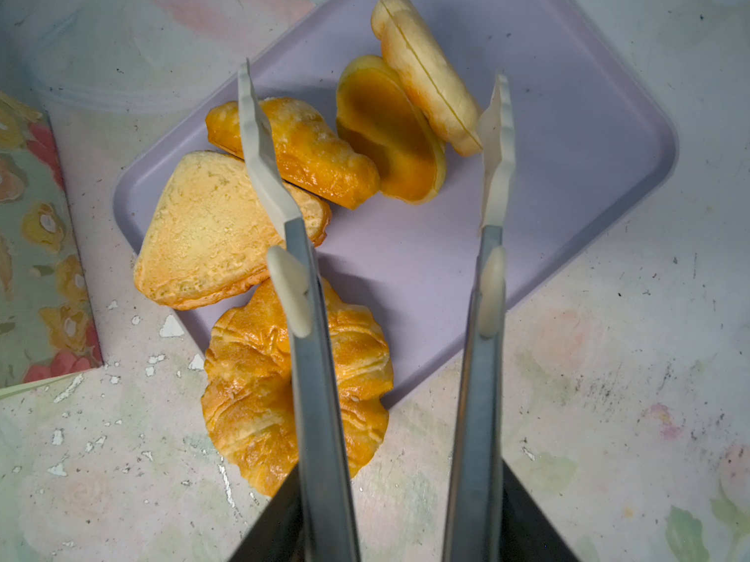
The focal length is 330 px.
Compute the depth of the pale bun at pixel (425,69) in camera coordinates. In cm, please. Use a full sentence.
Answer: The photo places the pale bun at pixel (425,69) at a depth of 17.5 centimetres.
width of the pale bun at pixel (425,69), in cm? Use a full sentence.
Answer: The real-world width of the pale bun at pixel (425,69) is close to 2.6 centimetres.
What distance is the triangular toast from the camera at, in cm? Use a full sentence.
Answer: Seen from the camera, the triangular toast lies at a depth of 22.5 centimetres.
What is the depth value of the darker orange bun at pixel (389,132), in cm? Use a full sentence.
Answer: The camera is separated from the darker orange bun at pixel (389,132) by 21.7 centimetres.
